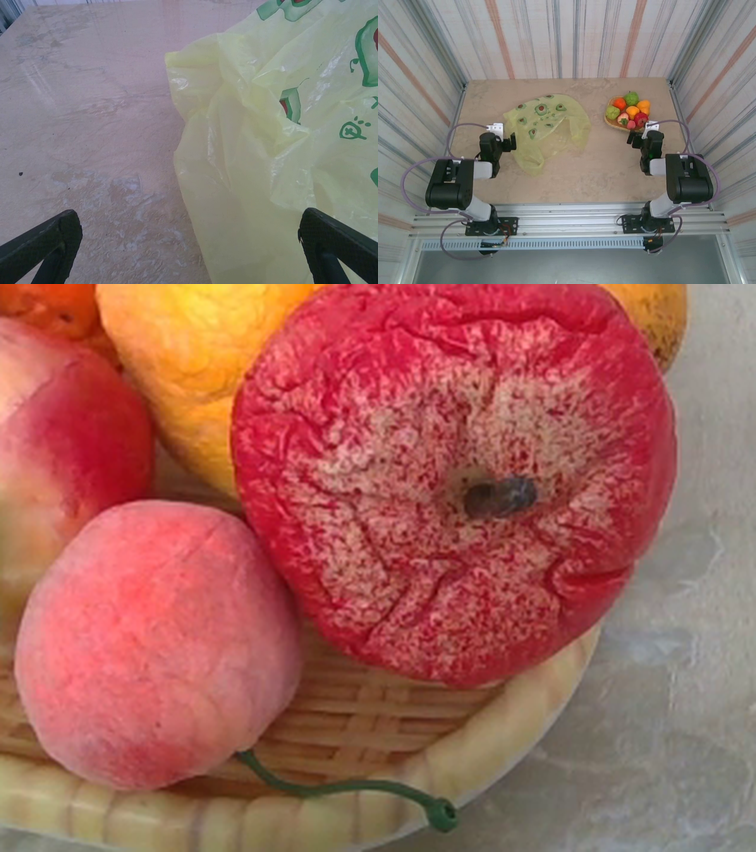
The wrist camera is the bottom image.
The pink peach seen at (156, 647) less wide than 0.016 metres? Write 1 for yes and 0 for no. 0
Along the viewing direction, how far away is the red apple seen at (455, 467)? 0.122 metres or so.
How far is the pink peach seen at (156, 647) from where the picture was taken? The camera is 0.127 metres from the pink peach seen at (156, 647).
